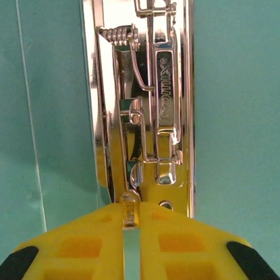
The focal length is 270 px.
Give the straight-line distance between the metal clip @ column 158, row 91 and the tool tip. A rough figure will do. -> Distance is 2 inches.
